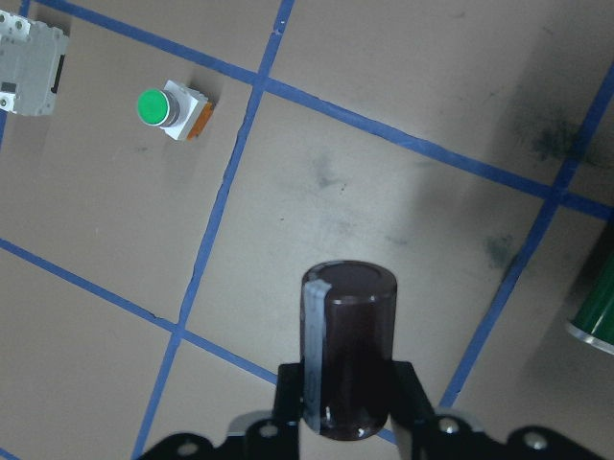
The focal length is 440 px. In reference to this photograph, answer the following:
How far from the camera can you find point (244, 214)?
38.3cm

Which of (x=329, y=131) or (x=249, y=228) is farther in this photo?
(x=249, y=228)

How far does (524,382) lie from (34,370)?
1.556ft

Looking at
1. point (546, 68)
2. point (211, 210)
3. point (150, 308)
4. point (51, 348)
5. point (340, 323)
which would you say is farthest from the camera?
point (51, 348)

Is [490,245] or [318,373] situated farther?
[490,245]

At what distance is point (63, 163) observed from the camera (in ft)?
1.363

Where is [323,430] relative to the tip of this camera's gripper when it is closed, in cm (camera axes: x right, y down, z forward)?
(-0.8, 0.4, -2.3)

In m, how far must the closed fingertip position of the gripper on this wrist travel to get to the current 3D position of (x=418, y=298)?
0.213

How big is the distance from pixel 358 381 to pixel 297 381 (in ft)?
0.069

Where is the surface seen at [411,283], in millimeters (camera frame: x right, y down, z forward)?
(81, 44, 359)

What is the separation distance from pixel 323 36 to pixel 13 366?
18.04 inches

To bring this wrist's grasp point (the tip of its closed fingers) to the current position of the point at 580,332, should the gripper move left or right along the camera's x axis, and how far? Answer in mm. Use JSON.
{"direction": "right", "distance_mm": 152}

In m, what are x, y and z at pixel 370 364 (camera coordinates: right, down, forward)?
(0.018, 0.041, 0.134)

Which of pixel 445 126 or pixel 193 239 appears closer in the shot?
pixel 445 126

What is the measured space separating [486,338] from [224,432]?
25.6 centimetres

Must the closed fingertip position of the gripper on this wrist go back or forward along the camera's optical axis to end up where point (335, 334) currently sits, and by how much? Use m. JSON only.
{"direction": "back", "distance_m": 0.031}

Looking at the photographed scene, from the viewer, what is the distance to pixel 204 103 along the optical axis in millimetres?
354

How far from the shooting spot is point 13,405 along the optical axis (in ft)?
1.571

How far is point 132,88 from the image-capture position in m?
0.387

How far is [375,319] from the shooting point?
0.130 meters

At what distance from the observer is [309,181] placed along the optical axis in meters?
0.365

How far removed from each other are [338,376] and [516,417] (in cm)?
29.3

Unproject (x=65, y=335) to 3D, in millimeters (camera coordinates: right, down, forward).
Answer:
(-248, 108, 447)

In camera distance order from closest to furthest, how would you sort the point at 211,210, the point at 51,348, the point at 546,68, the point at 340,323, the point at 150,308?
the point at 340,323 < the point at 546,68 < the point at 211,210 < the point at 150,308 < the point at 51,348

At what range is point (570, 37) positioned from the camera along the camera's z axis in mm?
306

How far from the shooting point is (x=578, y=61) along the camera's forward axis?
1.009ft

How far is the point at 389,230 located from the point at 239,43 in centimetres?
19.5
